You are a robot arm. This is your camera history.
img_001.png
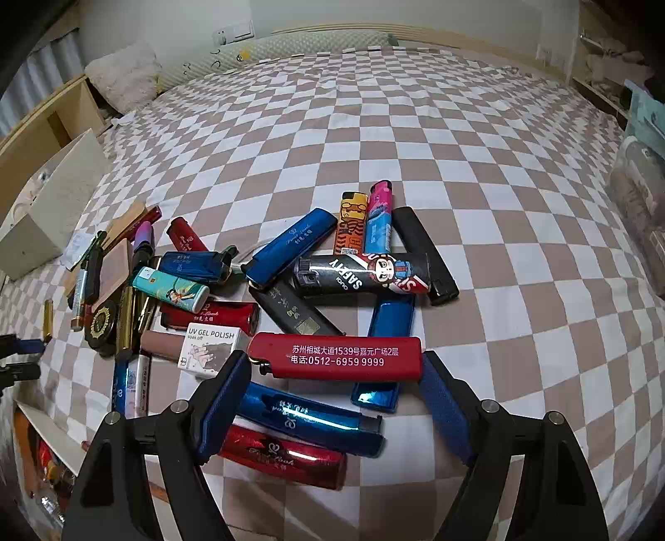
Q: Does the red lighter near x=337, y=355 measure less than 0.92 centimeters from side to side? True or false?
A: false
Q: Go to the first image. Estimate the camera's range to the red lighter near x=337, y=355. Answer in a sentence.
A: The red lighter near x=337, y=355 appears at a camera distance of 10.8 centimeters.
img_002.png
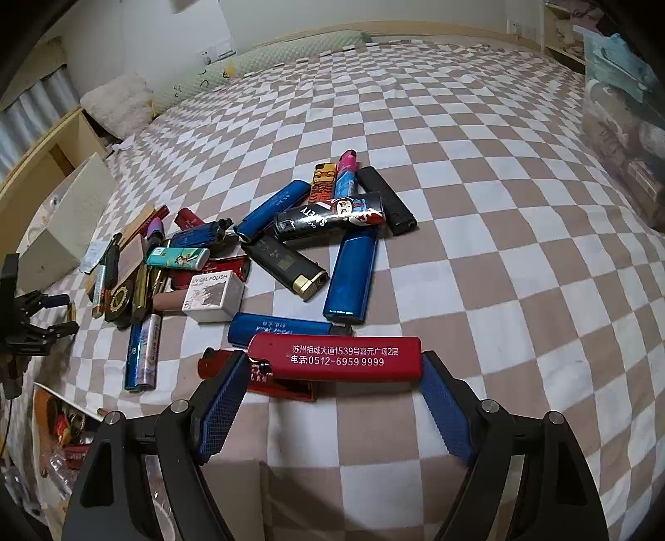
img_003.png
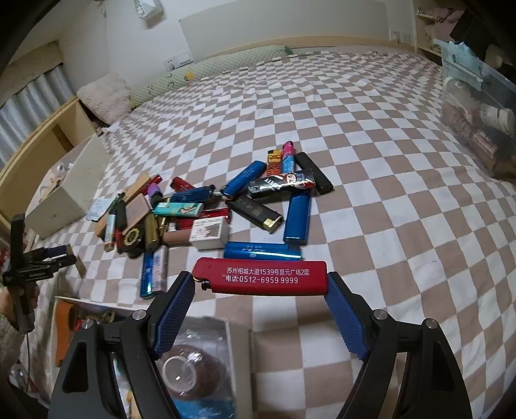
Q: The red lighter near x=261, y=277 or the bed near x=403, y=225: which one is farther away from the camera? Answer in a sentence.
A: Of the two, the red lighter near x=261, y=277 and the bed near x=403, y=225, the farther is the bed.
